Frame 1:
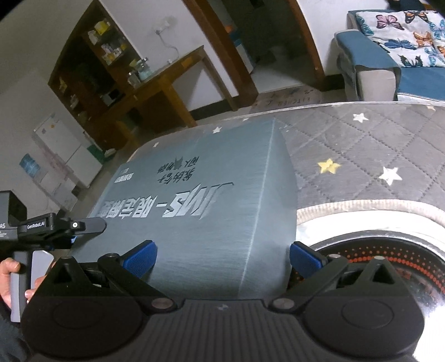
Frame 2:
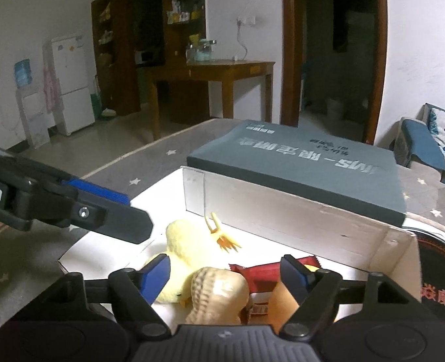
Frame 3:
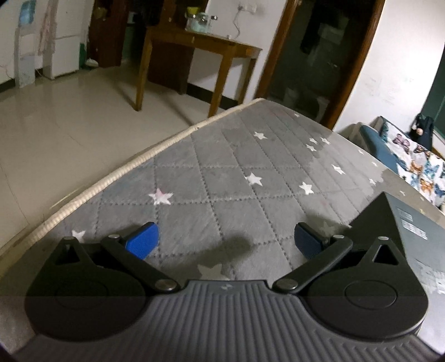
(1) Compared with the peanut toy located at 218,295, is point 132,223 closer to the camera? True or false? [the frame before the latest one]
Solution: true
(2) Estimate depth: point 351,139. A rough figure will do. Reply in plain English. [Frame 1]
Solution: Looks like 20 centimeters.
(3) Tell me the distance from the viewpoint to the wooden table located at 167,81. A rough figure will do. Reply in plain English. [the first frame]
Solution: About 121 centimeters.
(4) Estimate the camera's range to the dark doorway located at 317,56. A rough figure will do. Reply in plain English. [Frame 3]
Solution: 288 centimeters or so.
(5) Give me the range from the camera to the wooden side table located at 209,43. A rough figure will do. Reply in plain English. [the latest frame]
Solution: 119 centimeters, roughly.
